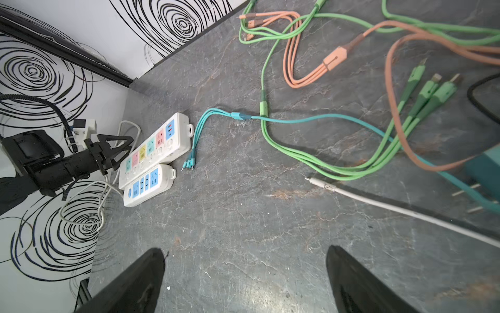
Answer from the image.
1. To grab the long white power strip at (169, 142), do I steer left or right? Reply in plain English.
I'm going with left.
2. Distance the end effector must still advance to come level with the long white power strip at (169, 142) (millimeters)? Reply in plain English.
About 276 mm along the axis.
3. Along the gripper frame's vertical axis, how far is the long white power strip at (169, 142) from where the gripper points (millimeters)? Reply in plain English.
Move the gripper 55 mm down.
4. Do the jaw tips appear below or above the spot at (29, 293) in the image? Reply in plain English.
In the image, the jaw tips are above the spot at (29, 293).
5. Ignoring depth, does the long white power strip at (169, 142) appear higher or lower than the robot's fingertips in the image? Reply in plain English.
In the image, the long white power strip at (169, 142) appears higher than the robot's fingertips.
